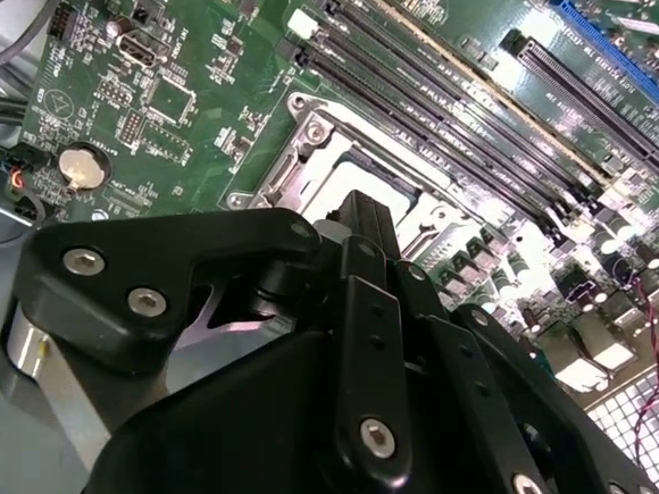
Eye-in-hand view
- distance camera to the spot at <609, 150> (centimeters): 20
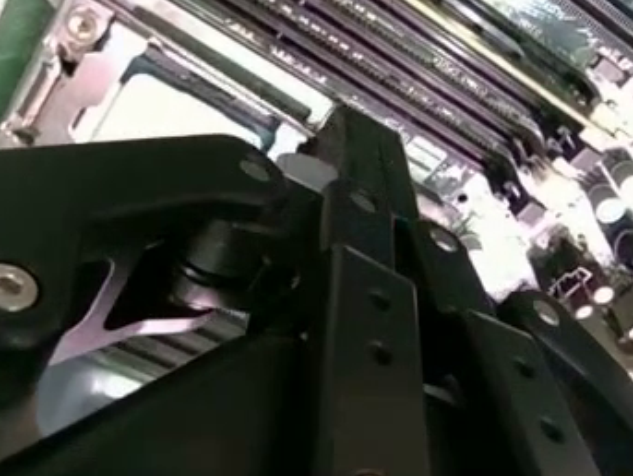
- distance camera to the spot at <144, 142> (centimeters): 11
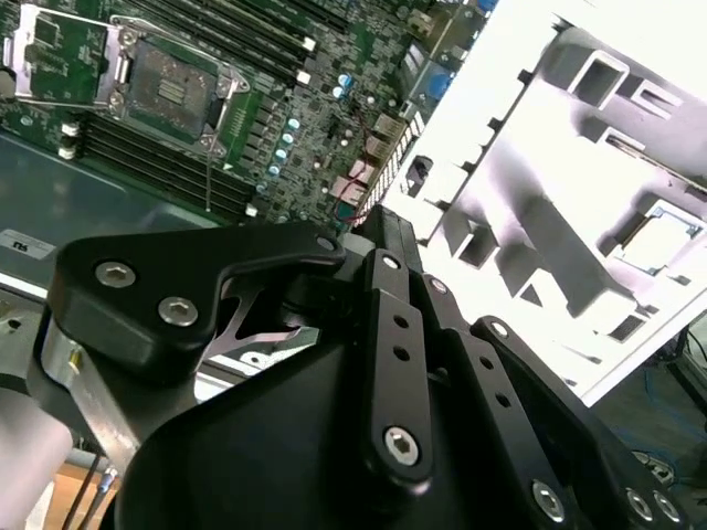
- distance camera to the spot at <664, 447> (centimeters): 183
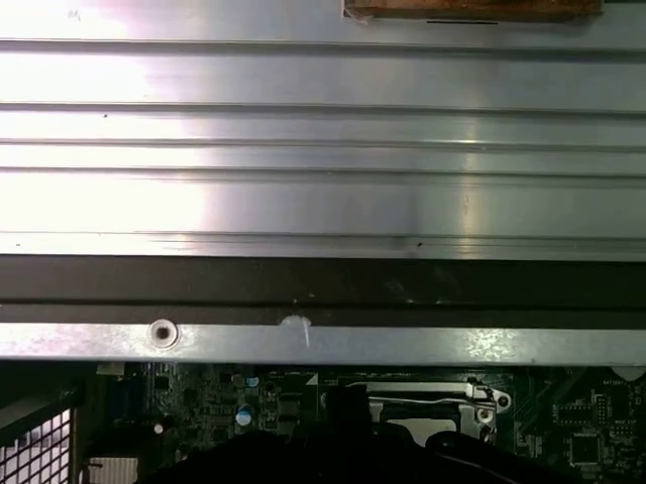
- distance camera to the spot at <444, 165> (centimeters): 25
